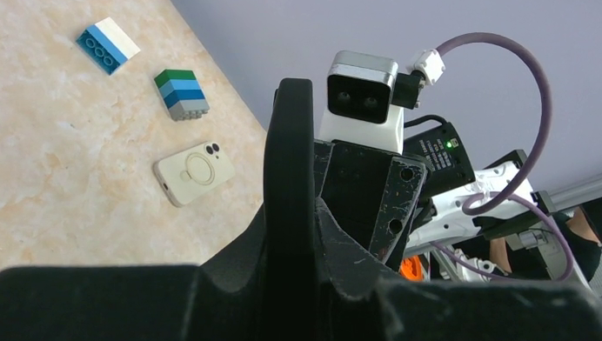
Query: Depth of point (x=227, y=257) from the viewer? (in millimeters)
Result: 87 mm
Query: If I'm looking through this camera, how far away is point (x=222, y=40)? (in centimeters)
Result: 81.6 cm
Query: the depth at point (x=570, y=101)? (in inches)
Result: 27.4 in
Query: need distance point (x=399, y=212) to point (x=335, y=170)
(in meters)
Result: 0.050 m
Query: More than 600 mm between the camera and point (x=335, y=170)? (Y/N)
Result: N
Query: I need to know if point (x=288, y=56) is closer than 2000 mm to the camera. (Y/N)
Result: Y
